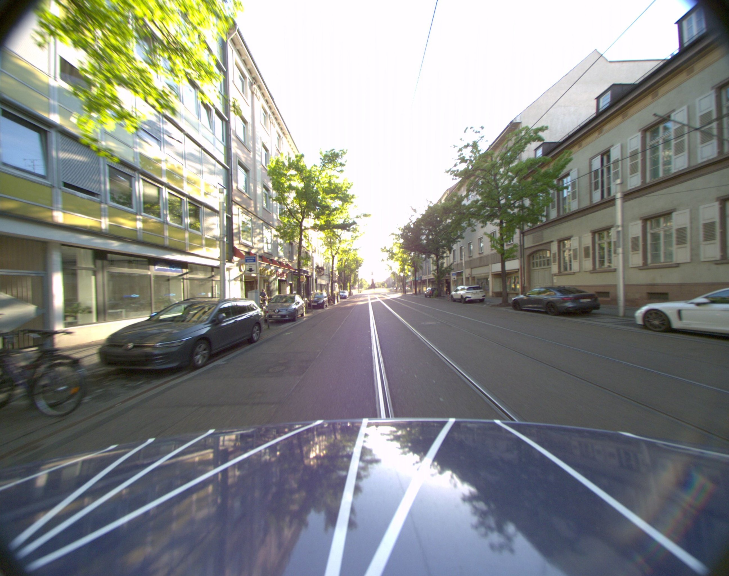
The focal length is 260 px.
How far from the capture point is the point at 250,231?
19700 mm

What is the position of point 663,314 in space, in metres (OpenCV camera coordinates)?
(8.88, 0.69, 7.65)

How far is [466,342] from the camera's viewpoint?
741cm

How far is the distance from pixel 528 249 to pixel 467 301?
6.77 m

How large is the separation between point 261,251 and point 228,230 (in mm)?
5152

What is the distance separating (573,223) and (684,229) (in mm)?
6461

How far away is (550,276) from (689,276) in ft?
30.0

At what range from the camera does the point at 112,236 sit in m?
8.94

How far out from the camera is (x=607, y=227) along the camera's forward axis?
14971 millimetres

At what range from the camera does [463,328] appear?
1011 cm

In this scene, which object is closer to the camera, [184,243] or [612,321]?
[612,321]

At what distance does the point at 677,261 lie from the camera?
38.1ft

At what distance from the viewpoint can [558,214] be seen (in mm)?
18844

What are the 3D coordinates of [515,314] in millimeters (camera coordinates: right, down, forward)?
(8466, 1356, 14505)

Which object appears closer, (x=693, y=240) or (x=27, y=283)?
(x=27, y=283)

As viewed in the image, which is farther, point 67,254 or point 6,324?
point 67,254

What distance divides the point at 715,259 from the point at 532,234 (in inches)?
470

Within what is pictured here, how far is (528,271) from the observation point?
2254cm

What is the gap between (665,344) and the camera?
22.3 feet

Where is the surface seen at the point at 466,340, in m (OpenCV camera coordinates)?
(3.05, 1.51, 7.77)

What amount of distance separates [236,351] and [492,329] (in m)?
8.76

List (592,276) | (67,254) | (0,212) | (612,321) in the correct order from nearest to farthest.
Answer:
(0,212) → (67,254) → (612,321) → (592,276)

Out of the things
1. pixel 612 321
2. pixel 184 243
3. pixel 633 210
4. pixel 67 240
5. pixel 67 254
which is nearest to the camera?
pixel 67 240
